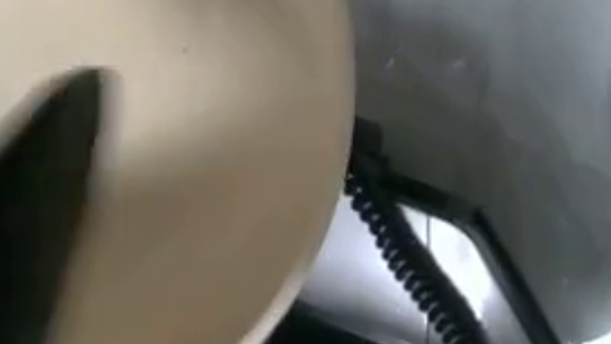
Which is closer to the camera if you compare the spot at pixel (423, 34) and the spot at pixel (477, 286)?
the spot at pixel (477, 286)
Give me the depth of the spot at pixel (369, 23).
706 mm
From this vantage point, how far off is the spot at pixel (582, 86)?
671 mm
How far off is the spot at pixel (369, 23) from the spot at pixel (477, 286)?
317 mm
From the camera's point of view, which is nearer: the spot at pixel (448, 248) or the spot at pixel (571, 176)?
the spot at pixel (448, 248)
